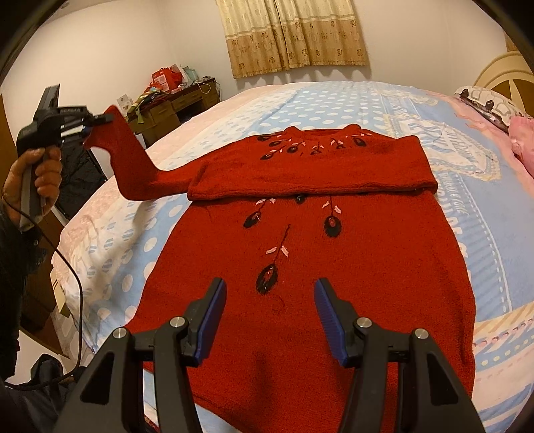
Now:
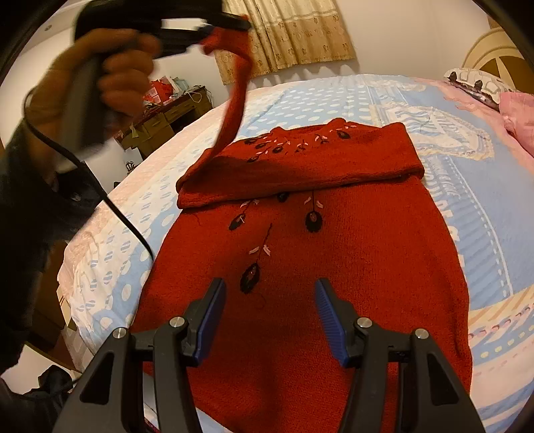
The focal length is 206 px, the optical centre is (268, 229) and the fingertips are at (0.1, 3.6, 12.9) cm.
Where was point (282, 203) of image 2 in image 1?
[300, 204]
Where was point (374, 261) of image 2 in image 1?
[390, 271]
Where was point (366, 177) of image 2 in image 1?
[383, 187]
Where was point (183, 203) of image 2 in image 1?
[193, 195]
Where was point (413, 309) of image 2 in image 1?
[425, 319]
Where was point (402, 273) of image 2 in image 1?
[415, 284]
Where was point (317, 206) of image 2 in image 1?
[336, 211]
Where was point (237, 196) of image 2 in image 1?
[251, 193]
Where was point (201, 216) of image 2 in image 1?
[213, 211]
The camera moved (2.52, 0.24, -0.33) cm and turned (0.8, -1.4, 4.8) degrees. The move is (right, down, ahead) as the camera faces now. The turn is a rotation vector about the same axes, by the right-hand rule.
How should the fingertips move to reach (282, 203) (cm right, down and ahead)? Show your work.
Match in image 1: (300, 204)
Lens distortion: small
With the camera's turn undone = (300, 204) rotated by (-0.8, 1.4, -4.8) degrees = (303, 204)
Disparity in x = 303 - 282 = 21 px
Pixels from centre = 303 - 268 = 35 px
Depth = (focal length · move right - pixels from centre · move ahead) / disparity = (206 · 2.52 - 35 · (-0.33)) / 21 = (519.12 - (-11.55)) / 21 = 530.67 / 21 = 25.3 cm
Right of the camera = (x - centre x) · depth / focal length = (282 - 268) · 25.3 / 206 = 1.7 cm
Down from the camera = (y - centre y) · depth / focal length = (203 - 229) · 25.3 / 206 = -3.2 cm
From the fingertips = (right, down, depth) - fingertips = (1.7, -3.2, 25.3) - (0.1, 3.6, 12.9) = (1.6, -6.8, 12.4) cm
If I closed now, would that point be between the fingertips? no
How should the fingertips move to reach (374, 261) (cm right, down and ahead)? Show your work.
Match in image 1: (390, 271)
Lens distortion: too large to triangulate
Depth by eye ≈ 15.9 cm
Right of the camera ≈ 9.1 cm
Down from the camera ≈ 2.8 cm
From the fingertips = (right, down, depth) - fingertips = (9.1, 2.8, 15.9) - (0.1, 3.6, 12.9) = (9.0, -0.8, 3.0) cm
If I closed now, would that point be between the fingertips? no
